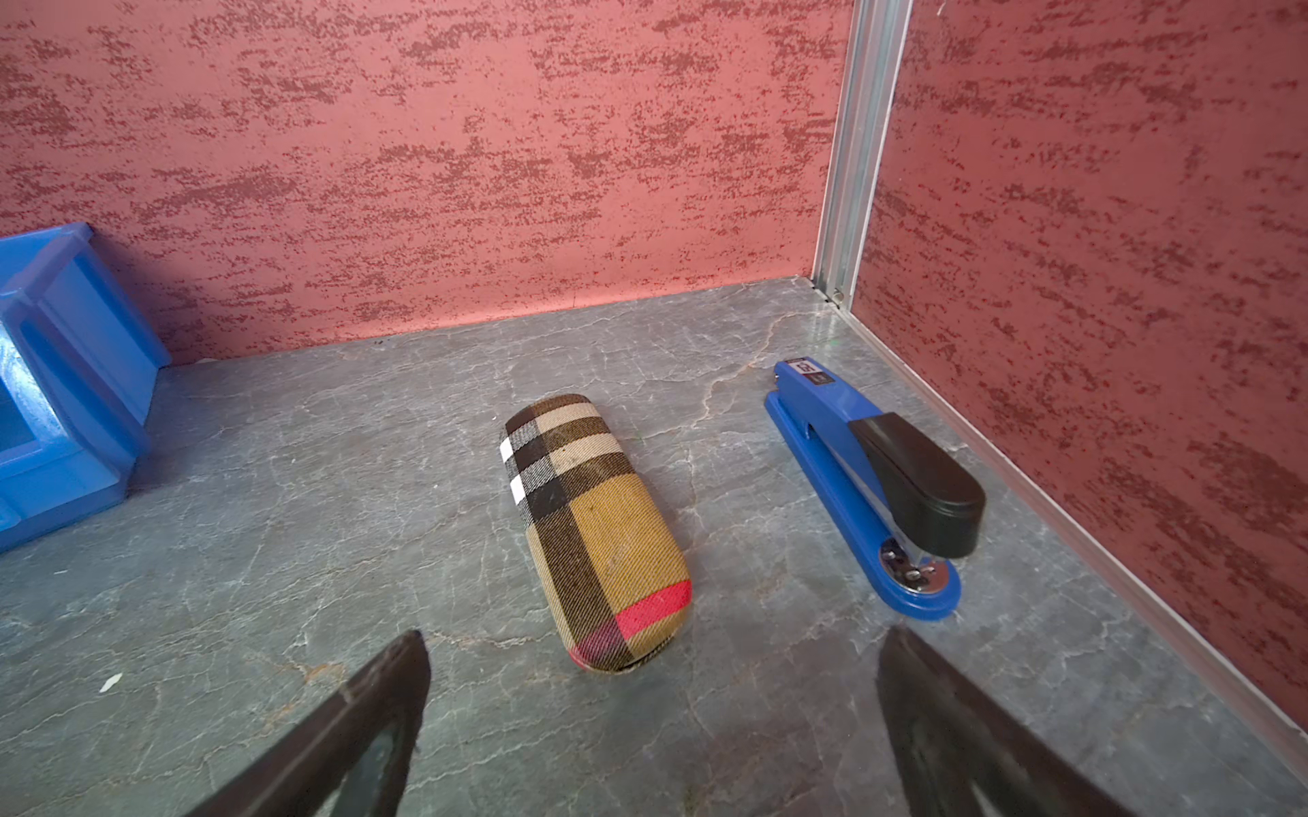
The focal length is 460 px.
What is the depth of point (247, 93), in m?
0.339
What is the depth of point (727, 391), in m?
0.332
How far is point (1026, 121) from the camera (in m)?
0.284
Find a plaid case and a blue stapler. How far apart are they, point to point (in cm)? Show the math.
Plaid case: at (610, 566), depth ≈ 19.1 cm
Blue stapler: at (901, 498), depth ≈ 19.2 cm
Gap in the image plane ≈ 12.4 cm
Depth gap = 19.2 - 19.1 = 0.1 cm
Distance = √(gap in the image plane² + depth gap²) = √(12.4² + 0.1²) = 12.4 cm
